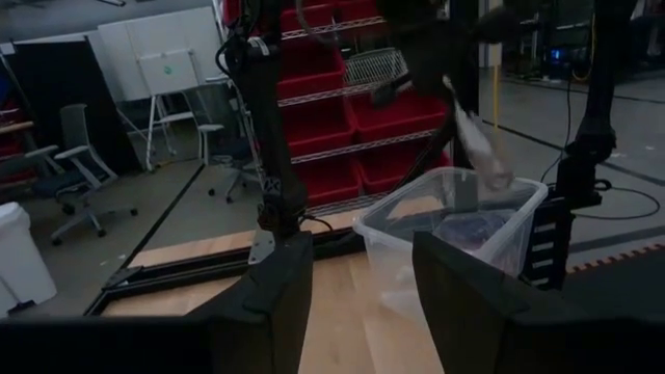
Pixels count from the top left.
In camera coordinates, pixel [532, 235] has a depth of 0.68 meters.
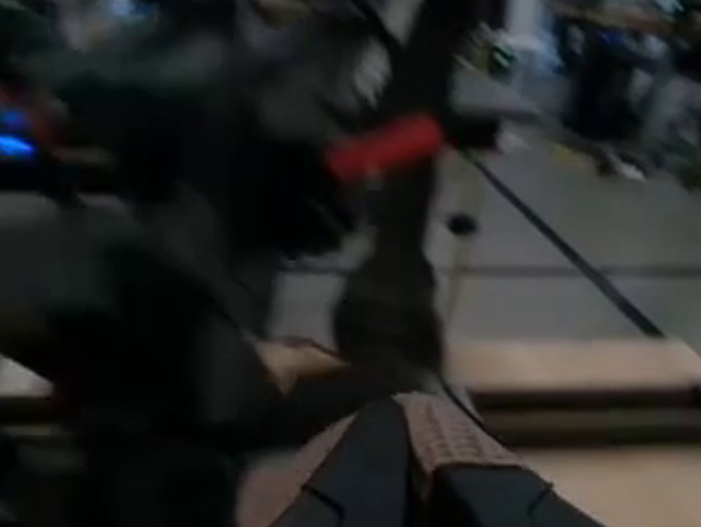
In camera coordinates, pixel [317, 162] has a depth of 0.30 meters.
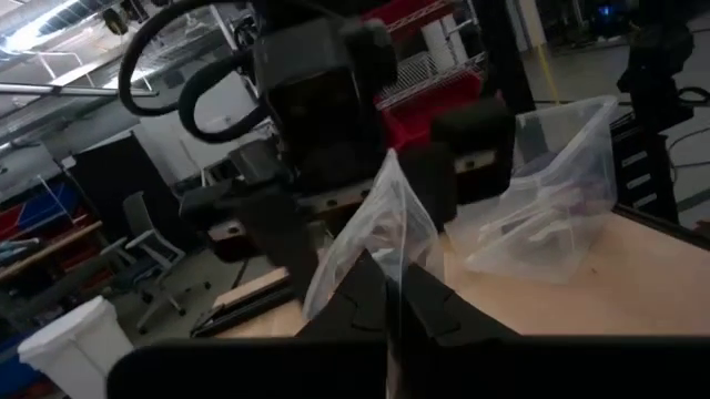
In camera coordinates, pixel [29, 73] has a depth of 4.04 meters.
